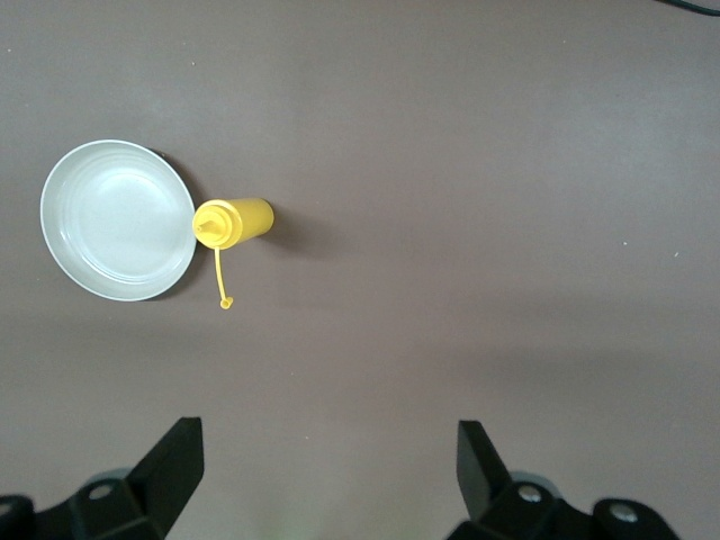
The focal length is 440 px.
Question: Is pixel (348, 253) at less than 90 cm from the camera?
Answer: Yes

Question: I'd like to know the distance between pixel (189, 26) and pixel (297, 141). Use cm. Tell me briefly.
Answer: Estimated: 18.2 cm.

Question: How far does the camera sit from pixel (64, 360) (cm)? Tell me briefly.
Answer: About 60.0 cm from the camera.

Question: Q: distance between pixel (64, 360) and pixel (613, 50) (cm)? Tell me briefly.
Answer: It's about 80.4 cm.

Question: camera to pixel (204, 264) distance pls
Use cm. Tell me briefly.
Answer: 56.4 cm.

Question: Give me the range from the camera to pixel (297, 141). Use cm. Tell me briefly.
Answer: It's about 52.8 cm away.

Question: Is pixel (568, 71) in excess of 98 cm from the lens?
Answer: No

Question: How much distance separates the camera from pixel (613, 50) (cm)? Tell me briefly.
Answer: Pixel (613, 50) sits about 49.3 cm away.

